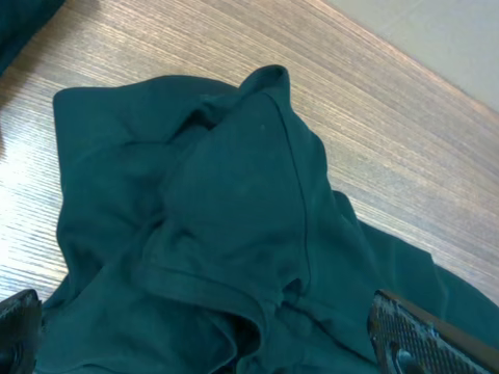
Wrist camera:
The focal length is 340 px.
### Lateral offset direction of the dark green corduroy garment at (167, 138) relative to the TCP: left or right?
Left

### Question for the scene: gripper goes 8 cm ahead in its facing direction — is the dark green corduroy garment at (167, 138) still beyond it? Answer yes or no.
Yes

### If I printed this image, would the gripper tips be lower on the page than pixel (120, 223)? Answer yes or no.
Yes

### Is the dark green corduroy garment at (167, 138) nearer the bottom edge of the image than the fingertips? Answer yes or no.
No

